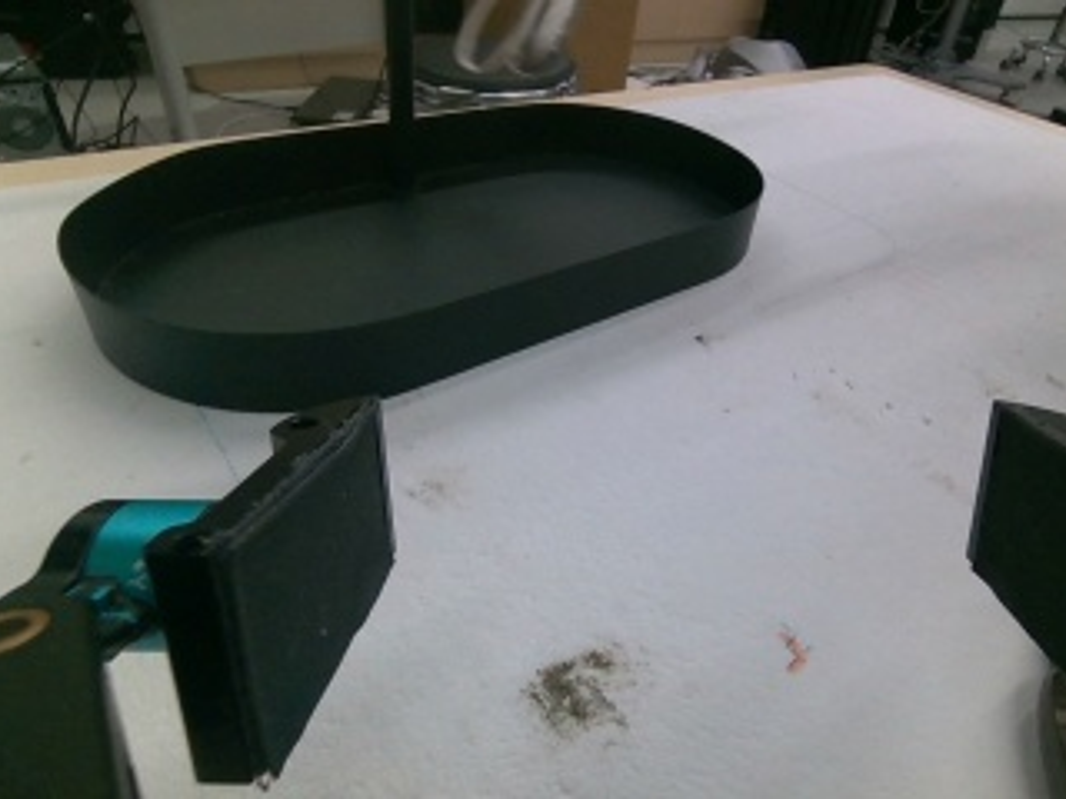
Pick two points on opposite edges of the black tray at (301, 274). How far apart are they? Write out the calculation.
Physical span ≈ 28.1 cm
Edges: (81, 301), (754, 205)
Span in the image = √((754 − 81)² + (301 − 205)²) = 680 px
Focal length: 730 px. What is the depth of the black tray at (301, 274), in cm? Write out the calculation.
Depth = focal length × physical span / span in the image = 730 × 28.1 / 680 = 30.2 cm
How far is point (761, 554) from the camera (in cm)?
20.6
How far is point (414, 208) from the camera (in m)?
0.344
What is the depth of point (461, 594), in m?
0.184
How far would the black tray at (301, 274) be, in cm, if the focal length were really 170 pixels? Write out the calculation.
Depth = focal length × physical span / span in the image = 170 × 28.1 / 680 = 7.0 cm
